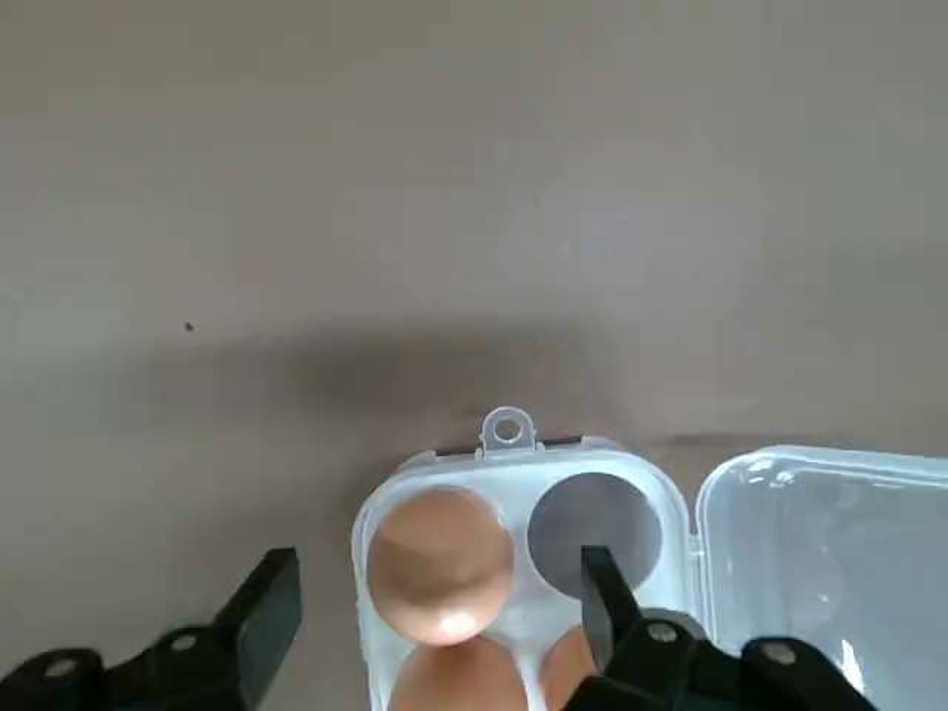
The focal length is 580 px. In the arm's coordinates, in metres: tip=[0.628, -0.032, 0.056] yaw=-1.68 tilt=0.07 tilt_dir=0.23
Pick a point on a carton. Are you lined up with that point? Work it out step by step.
Carton: pixel (520, 611)
Spot straight below the gripper: (444, 558)
Gap right in the image ~ 0.021 m
Gap up in the image ~ -0.028 m
Image right, in the arm's axes = (cos(yaw), sin(yaw)) = (cos(-1.68), sin(-1.68)) = (-0.109, -0.994)
Image up, in the arm's axes = (-sin(yaw), cos(yaw)) = (0.994, -0.109)
Move = gap right * image right + gap up * image up = 0.021 * (-0.109, -0.994) + (-0.028) * (0.994, -0.109) = (-0.030, -0.018) m
New position = tip + move = (0.628, -0.032) + (-0.030, -0.018) = (0.598, -0.050) m
Length of the move = sqrt((-0.030)**2 + (-0.018)**2) = 0.035 m
Lined up (within 0.02 m)? 0.035 >= 0.02, so no
